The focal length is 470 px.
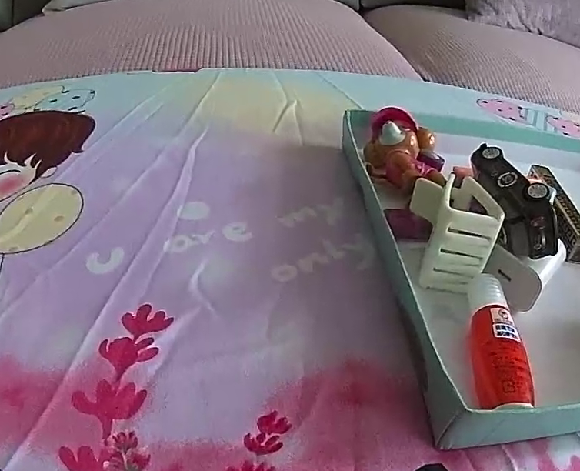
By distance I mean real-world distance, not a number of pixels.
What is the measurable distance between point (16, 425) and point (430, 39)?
760 mm

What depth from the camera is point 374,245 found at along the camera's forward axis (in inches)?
10.26

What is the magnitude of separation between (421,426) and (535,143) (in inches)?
10.86

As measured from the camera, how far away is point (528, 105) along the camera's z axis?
0.477m

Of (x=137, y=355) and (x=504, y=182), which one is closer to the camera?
(x=137, y=355)

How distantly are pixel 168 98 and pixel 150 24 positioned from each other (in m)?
0.326

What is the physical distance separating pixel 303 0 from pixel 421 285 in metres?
0.760

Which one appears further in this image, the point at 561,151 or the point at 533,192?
the point at 561,151

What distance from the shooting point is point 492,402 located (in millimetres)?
169

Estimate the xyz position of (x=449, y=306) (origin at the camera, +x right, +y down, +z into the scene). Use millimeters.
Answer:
(80, 32, 224)

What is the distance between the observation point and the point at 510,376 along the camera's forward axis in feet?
0.570

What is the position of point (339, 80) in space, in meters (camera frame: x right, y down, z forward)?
(0.053, -0.154, 0.451)

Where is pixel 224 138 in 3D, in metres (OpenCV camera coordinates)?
(-0.046, -0.072, 0.339)

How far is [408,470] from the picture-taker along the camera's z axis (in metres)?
0.157

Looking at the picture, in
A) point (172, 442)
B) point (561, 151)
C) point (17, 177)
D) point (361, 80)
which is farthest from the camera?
point (361, 80)

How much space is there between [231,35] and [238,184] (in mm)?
375

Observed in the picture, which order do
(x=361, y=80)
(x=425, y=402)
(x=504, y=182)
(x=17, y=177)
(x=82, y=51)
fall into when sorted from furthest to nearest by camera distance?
(x=82, y=51) → (x=361, y=80) → (x=17, y=177) → (x=504, y=182) → (x=425, y=402)

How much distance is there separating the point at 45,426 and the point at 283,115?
0.289m

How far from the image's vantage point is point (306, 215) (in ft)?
0.907

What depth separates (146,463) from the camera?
0.495 feet

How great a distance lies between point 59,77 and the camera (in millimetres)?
491

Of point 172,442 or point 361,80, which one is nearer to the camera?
point 172,442

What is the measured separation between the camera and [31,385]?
171 millimetres
